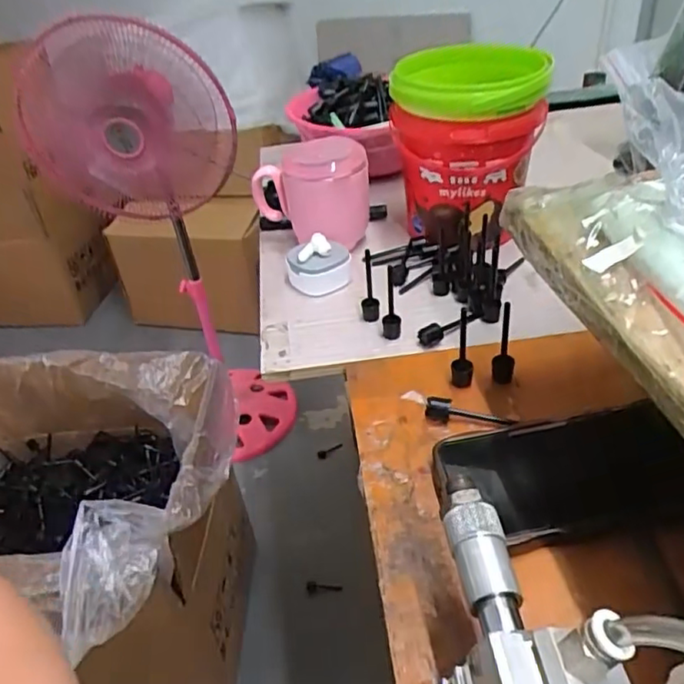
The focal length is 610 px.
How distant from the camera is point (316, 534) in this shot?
1.19 metres

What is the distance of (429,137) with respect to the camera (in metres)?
0.51

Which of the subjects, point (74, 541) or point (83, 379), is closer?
point (74, 541)

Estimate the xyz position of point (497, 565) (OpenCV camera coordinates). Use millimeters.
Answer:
(61, 88, 240)

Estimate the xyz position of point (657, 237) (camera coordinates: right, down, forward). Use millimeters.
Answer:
(144, -47, 277)

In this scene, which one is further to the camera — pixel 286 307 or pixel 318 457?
pixel 318 457

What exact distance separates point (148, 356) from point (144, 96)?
0.45m

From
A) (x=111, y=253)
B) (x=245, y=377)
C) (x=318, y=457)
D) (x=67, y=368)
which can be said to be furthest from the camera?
(x=111, y=253)

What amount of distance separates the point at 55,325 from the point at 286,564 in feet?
3.73

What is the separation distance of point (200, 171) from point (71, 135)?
22.9cm

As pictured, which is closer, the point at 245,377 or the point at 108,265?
the point at 245,377

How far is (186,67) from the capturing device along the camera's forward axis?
919mm

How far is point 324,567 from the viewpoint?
1124 millimetres

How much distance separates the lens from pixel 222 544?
3.042ft

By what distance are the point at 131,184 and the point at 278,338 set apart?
0.66 metres

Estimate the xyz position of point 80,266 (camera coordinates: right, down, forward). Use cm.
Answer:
(-76.1, -22.0, 177.3)

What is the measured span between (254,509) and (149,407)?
442 mm

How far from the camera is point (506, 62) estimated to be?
55.6 cm

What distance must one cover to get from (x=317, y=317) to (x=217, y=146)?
655 mm

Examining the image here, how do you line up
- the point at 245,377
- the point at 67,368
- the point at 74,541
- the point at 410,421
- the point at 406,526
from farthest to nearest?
1. the point at 245,377
2. the point at 67,368
3. the point at 74,541
4. the point at 410,421
5. the point at 406,526

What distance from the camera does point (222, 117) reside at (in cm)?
99.1

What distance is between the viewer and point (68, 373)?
0.94 m

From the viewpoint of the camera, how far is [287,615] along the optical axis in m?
1.08
